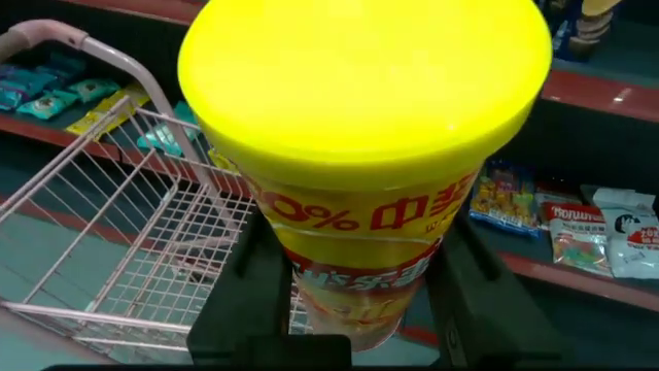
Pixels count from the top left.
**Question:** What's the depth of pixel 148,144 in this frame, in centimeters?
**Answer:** Maybe 86.7 centimeters.

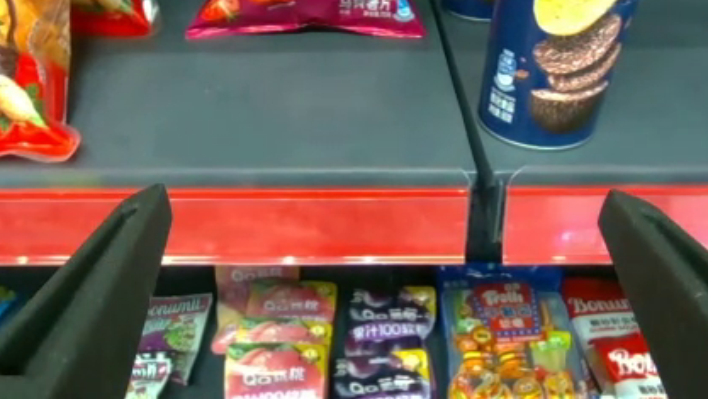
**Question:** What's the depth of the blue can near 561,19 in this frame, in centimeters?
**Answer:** Maybe 25.4 centimeters.

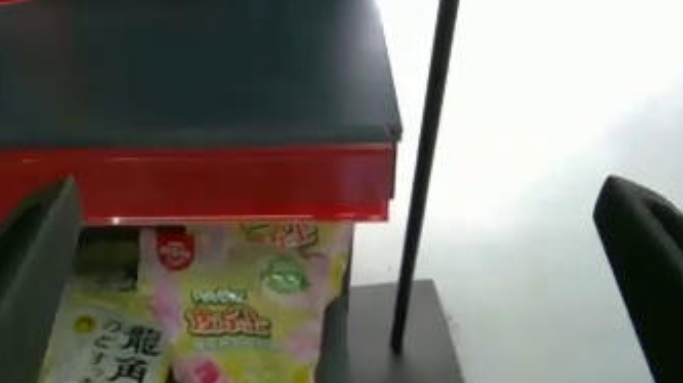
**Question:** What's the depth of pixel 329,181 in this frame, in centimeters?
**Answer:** Maybe 33.9 centimeters.

